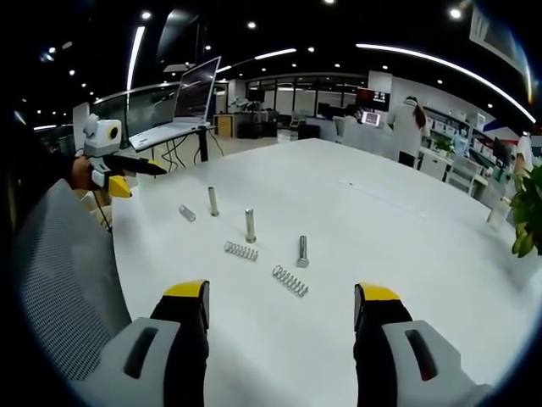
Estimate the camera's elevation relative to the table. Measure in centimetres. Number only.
20.0
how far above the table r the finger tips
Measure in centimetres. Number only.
8.2
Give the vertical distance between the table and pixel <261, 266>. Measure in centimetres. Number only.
0.0
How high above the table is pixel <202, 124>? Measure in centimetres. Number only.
15.5
